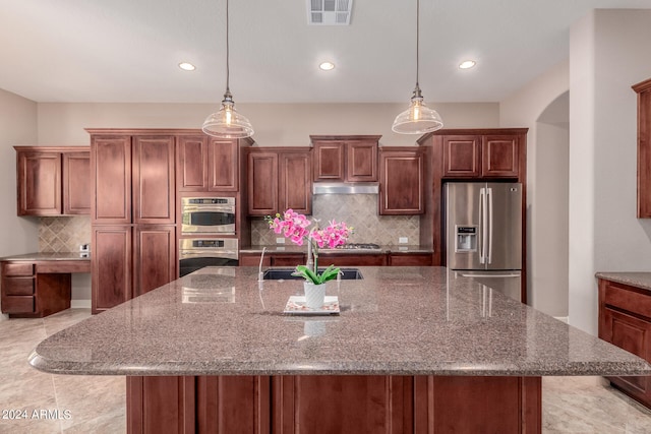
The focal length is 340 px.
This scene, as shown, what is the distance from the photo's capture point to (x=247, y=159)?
4492mm

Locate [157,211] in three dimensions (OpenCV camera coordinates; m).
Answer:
(-2.10, -0.06, 4.20)

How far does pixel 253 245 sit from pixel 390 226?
1.96m

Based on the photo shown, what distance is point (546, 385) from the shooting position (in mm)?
2654

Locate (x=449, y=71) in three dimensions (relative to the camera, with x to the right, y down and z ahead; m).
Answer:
(1.38, -1.62, 3.75)

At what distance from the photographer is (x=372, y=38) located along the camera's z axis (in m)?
3.04

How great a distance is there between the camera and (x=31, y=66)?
142 inches

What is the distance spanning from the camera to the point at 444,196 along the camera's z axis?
13.3ft

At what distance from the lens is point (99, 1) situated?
250cm

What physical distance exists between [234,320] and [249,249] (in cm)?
283

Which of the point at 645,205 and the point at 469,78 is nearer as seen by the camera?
the point at 645,205

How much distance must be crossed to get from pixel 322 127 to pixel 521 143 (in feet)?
8.35

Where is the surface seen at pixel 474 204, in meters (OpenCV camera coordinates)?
(1.74, -0.14, 3.94)

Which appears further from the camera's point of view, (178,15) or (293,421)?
(178,15)

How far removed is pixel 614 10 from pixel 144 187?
194 inches

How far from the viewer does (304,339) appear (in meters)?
1.21

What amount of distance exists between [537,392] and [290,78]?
3.70 meters

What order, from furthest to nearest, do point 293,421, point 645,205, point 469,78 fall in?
point 469,78
point 645,205
point 293,421

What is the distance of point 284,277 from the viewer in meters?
2.60

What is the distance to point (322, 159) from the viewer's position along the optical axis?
442cm

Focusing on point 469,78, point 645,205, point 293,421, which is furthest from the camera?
point 469,78

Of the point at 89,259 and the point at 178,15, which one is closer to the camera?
the point at 178,15

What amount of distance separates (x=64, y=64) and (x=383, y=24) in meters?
3.32
